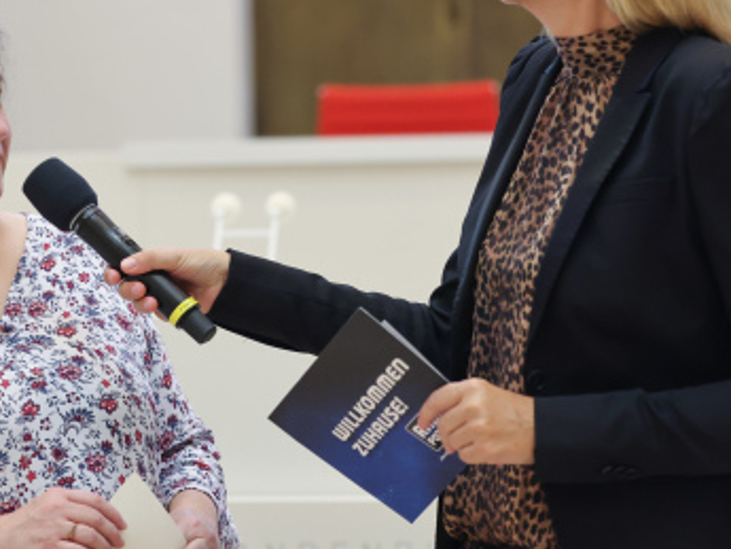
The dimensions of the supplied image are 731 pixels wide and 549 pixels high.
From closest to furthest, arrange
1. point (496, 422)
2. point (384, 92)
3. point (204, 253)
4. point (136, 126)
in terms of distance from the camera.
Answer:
point (496, 422) < point (204, 253) < point (384, 92) < point (136, 126)

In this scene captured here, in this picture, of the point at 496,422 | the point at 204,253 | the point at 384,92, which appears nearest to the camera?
the point at 496,422

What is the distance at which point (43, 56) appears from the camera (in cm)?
784

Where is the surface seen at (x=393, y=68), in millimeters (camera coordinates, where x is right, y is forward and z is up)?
(127, 7955, 945)

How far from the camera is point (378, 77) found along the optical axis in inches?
314

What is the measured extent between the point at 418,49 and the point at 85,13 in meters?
1.53

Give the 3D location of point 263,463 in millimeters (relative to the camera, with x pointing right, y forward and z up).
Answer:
(-211, 3600, -391)

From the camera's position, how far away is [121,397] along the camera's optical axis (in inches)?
78.2

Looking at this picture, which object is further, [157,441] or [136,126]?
[136,126]

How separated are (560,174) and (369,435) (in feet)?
1.00

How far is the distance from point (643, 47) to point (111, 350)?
738mm

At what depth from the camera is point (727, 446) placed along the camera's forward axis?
151 cm

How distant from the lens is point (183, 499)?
6.60 feet

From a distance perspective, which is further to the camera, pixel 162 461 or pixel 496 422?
pixel 162 461

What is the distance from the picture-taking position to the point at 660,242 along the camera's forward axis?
1.56 metres

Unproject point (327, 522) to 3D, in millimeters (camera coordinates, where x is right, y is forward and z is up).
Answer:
(-73, 3311, -471)

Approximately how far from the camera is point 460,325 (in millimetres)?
1747

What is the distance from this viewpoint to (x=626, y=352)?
1588mm

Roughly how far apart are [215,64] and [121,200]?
13.7 ft

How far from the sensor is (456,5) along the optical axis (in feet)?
25.9

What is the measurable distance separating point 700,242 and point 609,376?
148mm

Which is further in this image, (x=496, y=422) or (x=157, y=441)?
(x=157, y=441)

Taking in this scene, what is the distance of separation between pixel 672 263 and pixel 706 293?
0.04m
